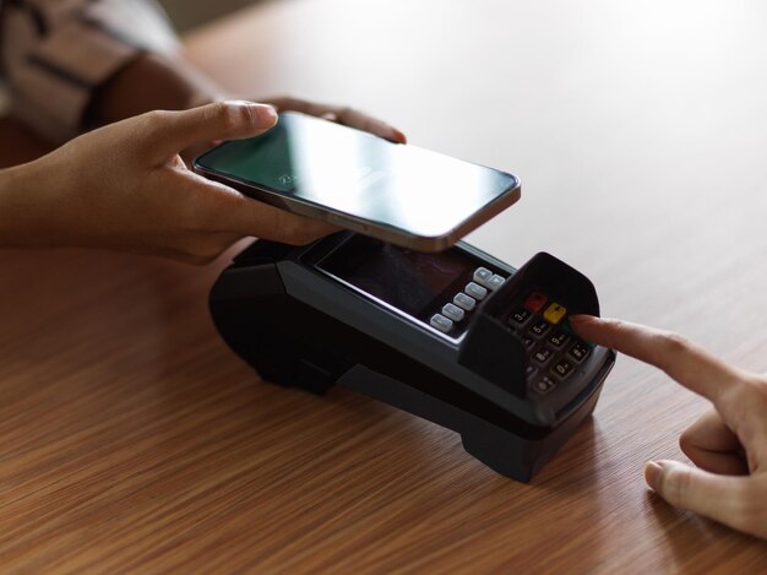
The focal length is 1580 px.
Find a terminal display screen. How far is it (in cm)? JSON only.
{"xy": [401, 274], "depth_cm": 69.7}
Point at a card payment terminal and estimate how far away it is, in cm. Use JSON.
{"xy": [424, 335], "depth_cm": 66.1}
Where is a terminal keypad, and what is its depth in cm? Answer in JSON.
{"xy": [547, 341], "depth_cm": 66.9}
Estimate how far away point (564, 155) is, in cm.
90.9
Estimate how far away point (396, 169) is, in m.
0.704
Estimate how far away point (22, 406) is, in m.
0.751
